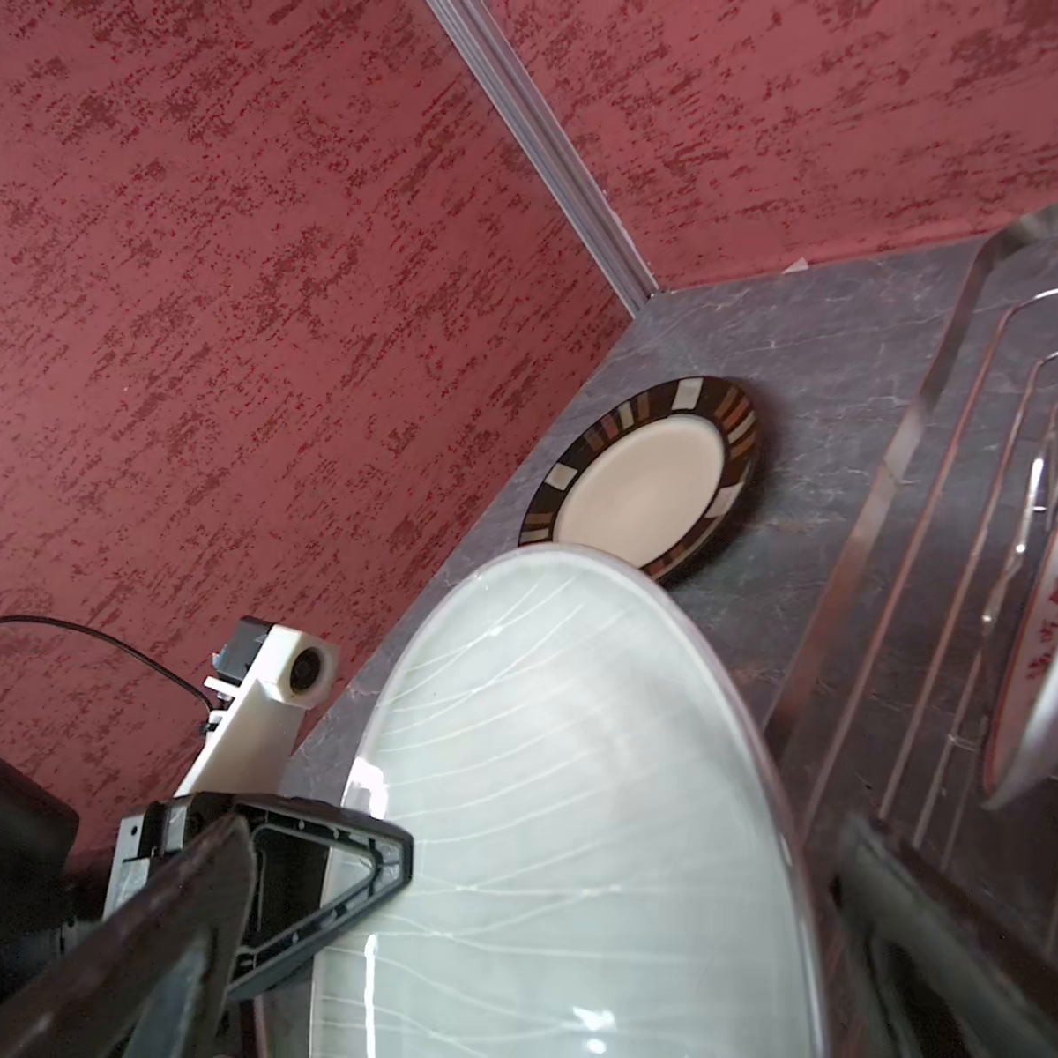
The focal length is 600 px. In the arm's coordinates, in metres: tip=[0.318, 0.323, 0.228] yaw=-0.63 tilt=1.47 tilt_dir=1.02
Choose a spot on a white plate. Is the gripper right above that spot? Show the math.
White plate: at (600, 920)
Spot straight below the gripper: below the picture
Gap right in the picture ~ -0.023 m
Gap up in the picture ~ 0.017 m
Picture right, in the arm's axes = (cos(yaw), sin(yaw)) = (cos(-0.63), sin(-0.63)) = (0.808, -0.589)
Picture up, in the arm's axes = (-sin(yaw), cos(yaw)) = (0.589, 0.808)
Move = gap right * picture right + gap up * picture up = -0.023 * (0.808, -0.589) + 0.017 * (0.589, 0.808) = (-0.009, 0.027) m
New position = tip + move = (0.318, 0.323) + (-0.009, 0.027) = (0.309, 0.350) m
Length of the move = sqrt((-0.009)**2 + 0.027**2) = 0.028 m
Lined up (within 0.02 m)? 0.028 >= 0.02, so no
